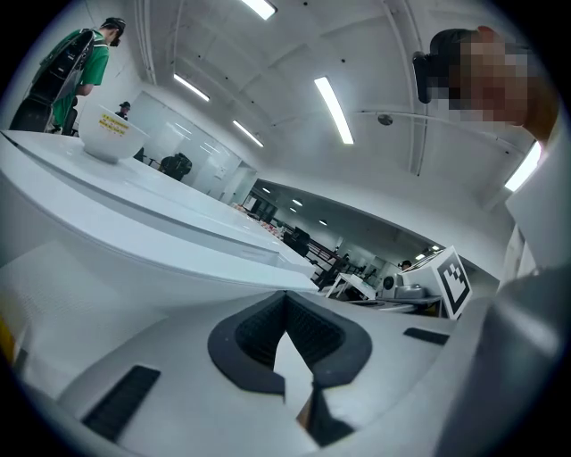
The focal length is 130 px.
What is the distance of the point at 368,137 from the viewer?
2419 millimetres

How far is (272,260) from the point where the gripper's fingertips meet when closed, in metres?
0.093

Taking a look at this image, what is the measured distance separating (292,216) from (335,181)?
256.2cm

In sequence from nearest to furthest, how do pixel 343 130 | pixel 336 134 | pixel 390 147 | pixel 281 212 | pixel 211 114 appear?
pixel 343 130
pixel 390 147
pixel 336 134
pixel 211 114
pixel 281 212

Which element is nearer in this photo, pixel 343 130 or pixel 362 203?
pixel 343 130

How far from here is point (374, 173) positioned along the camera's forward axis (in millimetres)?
2824

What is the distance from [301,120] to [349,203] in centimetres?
262.4

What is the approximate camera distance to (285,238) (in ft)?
7.131

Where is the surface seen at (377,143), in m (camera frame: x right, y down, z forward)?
(2.110, -1.855, 2.396)

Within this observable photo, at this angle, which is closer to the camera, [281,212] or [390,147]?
[390,147]

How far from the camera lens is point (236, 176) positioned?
4.916 meters

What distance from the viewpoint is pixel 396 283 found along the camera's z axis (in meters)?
0.135

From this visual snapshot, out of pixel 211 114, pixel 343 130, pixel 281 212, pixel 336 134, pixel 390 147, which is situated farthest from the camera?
pixel 281 212

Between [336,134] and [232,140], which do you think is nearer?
[336,134]

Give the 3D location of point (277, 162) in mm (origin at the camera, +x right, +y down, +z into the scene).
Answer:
(-236, -2398, 4875)

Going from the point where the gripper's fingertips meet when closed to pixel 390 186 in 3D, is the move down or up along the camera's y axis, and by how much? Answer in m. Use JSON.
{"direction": "up", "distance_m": 0.965}

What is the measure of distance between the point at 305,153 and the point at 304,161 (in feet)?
1.034

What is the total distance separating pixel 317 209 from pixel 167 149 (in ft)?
18.445

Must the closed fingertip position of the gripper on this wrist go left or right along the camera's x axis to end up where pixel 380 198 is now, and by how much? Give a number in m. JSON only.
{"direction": "right", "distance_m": 2.214}

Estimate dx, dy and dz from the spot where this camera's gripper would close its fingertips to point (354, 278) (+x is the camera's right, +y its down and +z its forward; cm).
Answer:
(152.9, 111.4, 251.9)

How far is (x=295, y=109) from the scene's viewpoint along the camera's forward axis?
288.7 cm

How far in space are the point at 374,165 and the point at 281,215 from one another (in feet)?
12.815

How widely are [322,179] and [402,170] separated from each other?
2.089 meters

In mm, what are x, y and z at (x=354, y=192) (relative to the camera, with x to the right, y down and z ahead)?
(1755, -826, 3081)

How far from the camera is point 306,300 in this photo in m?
0.091

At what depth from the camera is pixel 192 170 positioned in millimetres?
3824

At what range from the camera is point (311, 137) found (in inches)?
141.55
